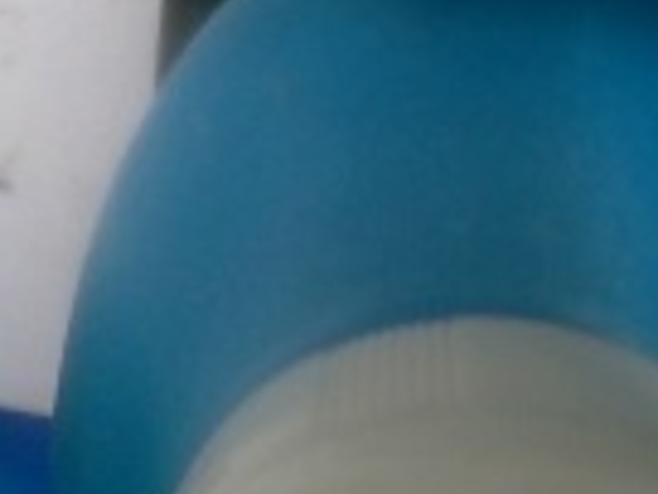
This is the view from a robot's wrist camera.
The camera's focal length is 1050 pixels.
The distance between the lens and the point at column 592, row 16 is 9.4 cm.
In this image, the depth of the point at column 224, row 55 is roughly 10.2 cm.
The point at column 254, row 75 lies at roughly 9.9 cm from the camera.
